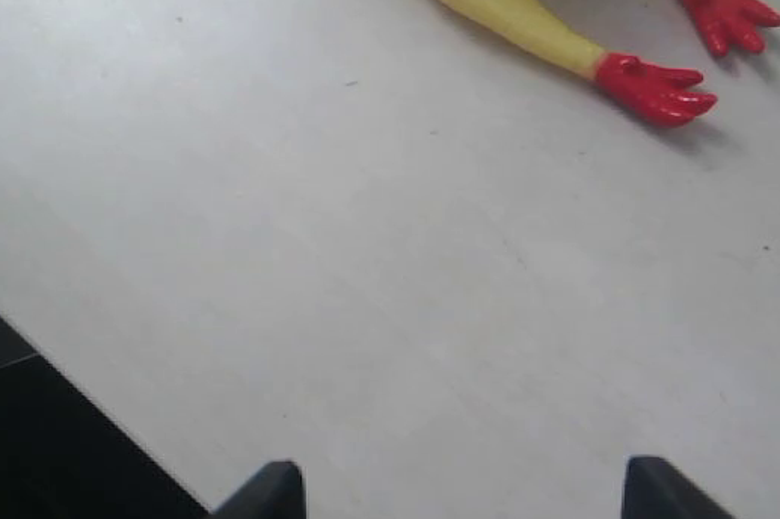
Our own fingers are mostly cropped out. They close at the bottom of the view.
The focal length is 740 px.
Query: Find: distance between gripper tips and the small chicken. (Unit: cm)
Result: 25.7
